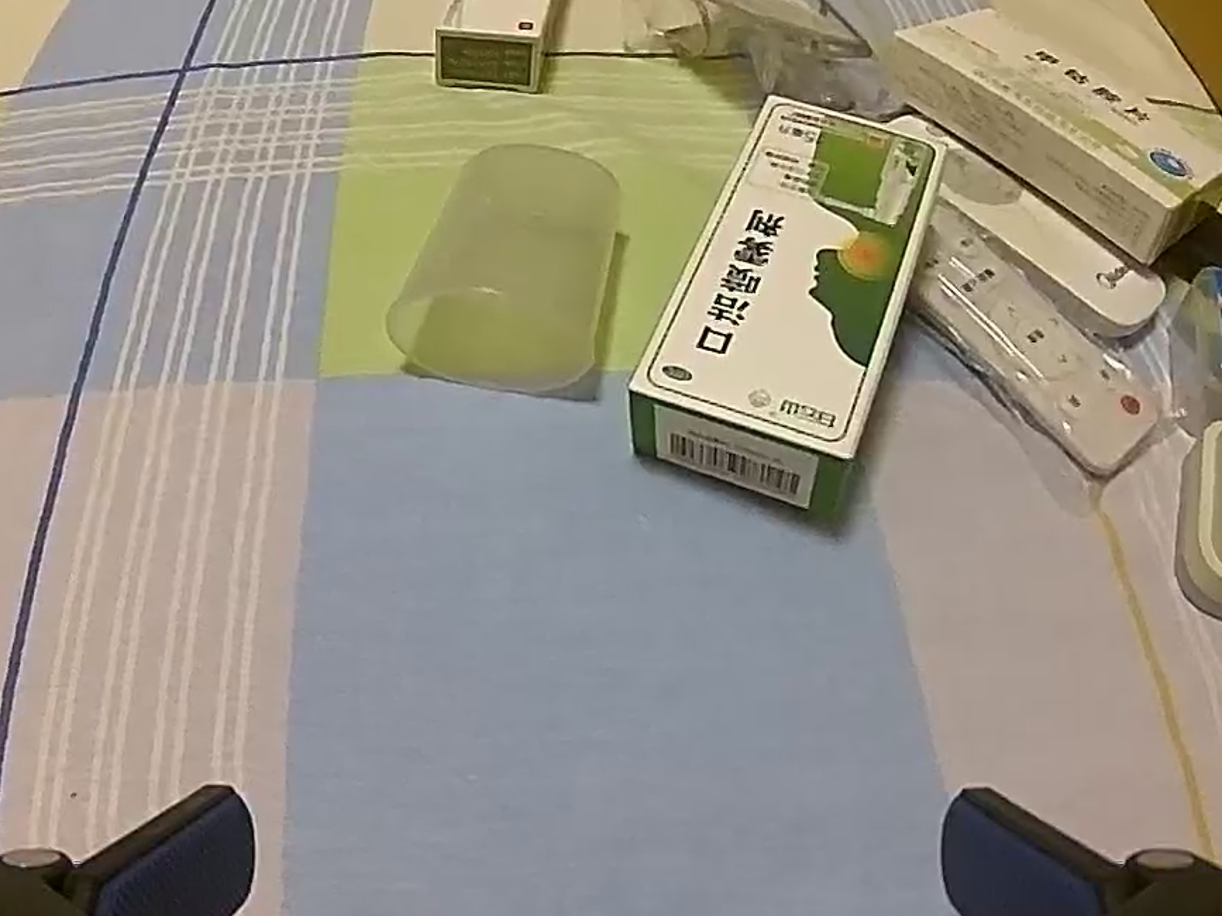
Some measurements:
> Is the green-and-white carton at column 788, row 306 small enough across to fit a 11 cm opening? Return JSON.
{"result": true}
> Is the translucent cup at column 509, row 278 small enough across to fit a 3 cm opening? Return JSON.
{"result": false}
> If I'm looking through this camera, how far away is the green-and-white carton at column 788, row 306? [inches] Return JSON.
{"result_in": 9.6}
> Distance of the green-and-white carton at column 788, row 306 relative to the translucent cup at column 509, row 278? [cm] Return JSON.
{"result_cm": 7.3}
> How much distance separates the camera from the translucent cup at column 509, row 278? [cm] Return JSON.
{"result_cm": 26.6}
